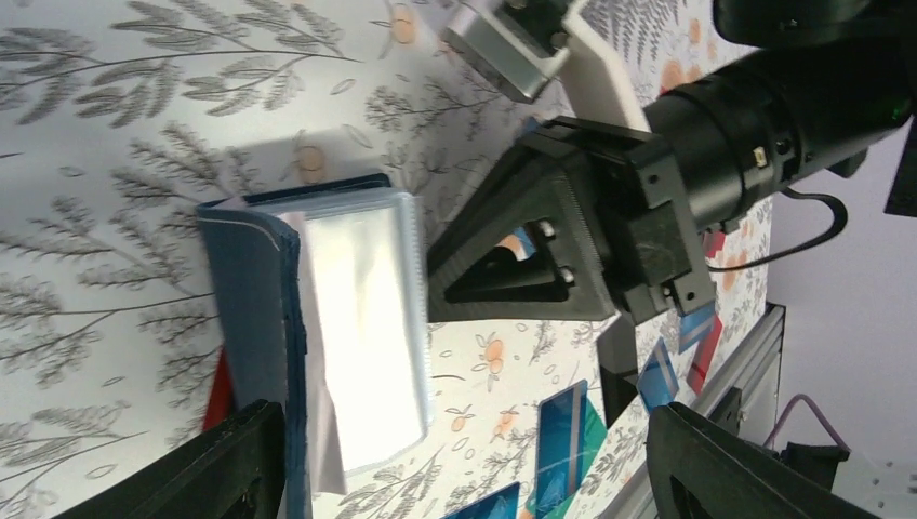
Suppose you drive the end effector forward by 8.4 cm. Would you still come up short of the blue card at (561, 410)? Yes.
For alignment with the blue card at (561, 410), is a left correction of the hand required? No.
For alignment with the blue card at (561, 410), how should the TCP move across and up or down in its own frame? Right: 6.3 cm; down: 15.1 cm.
